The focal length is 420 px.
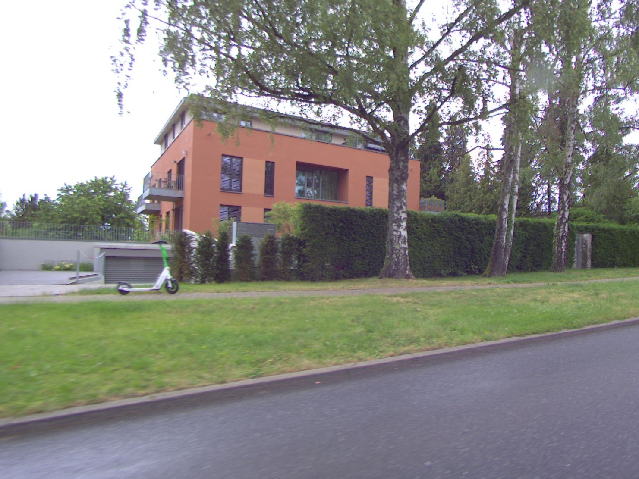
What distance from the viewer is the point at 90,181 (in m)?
47.8

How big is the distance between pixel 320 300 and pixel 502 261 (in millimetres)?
10886

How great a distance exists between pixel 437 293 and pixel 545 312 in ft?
7.49

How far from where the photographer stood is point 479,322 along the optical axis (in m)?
6.73

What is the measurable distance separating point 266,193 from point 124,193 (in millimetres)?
27179

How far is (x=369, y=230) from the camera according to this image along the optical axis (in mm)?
16044

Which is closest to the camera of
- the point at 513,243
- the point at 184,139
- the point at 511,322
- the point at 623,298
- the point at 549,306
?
the point at 511,322

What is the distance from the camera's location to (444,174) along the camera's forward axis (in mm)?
45954

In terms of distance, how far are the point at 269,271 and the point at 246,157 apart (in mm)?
14435

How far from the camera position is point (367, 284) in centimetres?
1141

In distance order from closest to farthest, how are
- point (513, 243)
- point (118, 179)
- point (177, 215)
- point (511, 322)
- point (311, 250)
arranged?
1. point (511, 322)
2. point (311, 250)
3. point (513, 243)
4. point (177, 215)
5. point (118, 179)

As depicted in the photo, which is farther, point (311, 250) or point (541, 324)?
point (311, 250)

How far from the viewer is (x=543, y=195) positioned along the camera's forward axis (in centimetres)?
3292

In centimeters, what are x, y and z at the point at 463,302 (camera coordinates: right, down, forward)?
(288, 121, 833)

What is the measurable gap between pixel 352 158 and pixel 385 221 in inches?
705

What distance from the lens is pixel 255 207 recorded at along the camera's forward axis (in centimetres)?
2755

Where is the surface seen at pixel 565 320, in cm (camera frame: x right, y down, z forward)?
(419, 133, 697)

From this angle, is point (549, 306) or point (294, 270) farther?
point (294, 270)

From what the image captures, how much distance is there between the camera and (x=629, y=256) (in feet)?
87.9

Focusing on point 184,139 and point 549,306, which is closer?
point 549,306

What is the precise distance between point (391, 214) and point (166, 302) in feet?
26.7

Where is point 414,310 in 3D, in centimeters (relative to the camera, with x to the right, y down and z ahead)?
(172, 123, 753)

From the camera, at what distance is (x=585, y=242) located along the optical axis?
2435 cm
